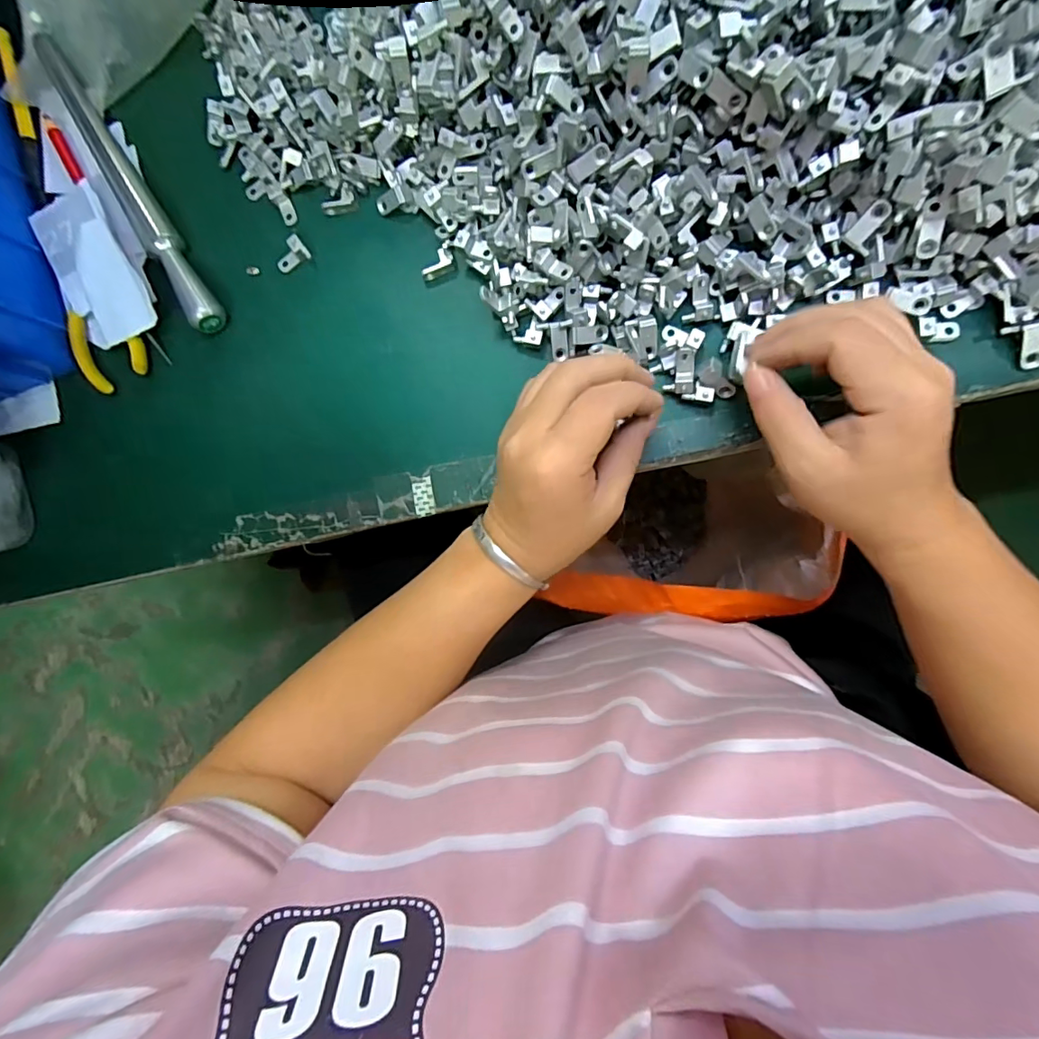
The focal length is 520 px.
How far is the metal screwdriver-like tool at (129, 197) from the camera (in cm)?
33.4
